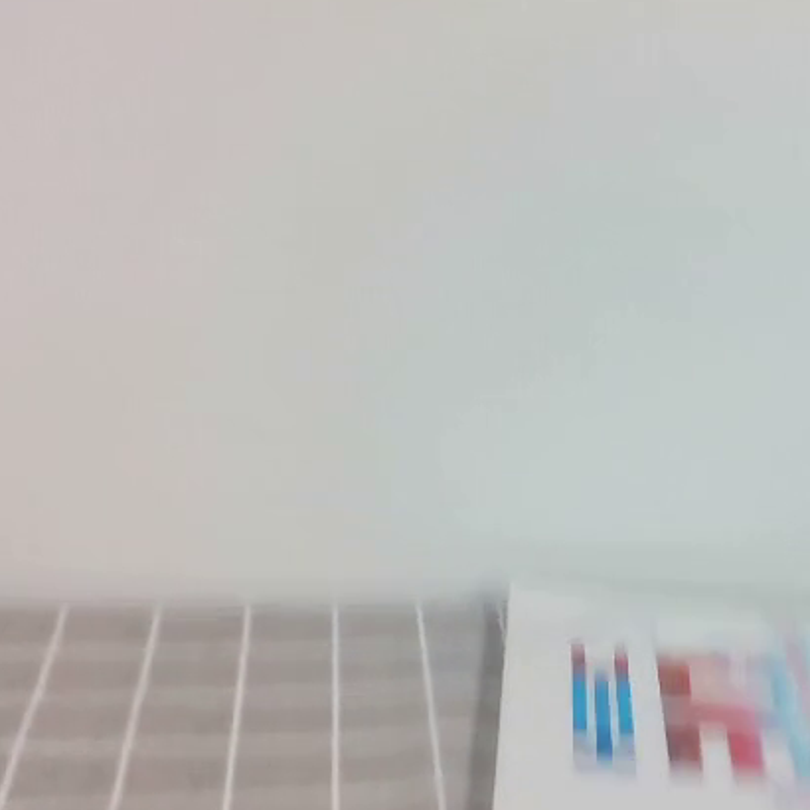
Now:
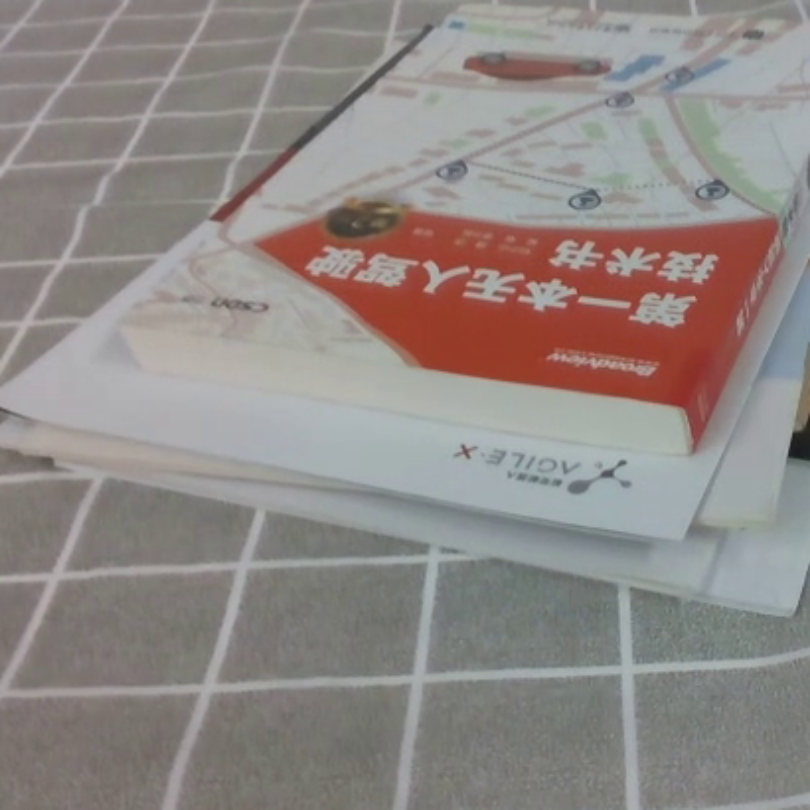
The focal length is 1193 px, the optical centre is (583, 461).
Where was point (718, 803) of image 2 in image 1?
out of view
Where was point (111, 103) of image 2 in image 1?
out of view
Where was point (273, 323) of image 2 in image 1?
out of view
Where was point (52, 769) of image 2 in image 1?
out of view
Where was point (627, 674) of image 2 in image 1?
out of view
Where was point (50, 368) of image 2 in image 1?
out of view
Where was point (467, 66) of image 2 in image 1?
out of view
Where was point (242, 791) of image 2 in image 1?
out of view
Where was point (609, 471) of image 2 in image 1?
out of view
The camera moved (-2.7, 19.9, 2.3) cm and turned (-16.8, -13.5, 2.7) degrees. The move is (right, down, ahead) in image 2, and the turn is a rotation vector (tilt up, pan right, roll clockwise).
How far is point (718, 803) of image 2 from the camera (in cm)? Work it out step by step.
Same point in image 1: out of view, so can't triangulate
Depth ≈ 25.2 cm
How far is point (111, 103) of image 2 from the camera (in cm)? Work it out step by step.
Same point in image 1: out of view, so can't triangulate
Depth ≈ 54.3 cm
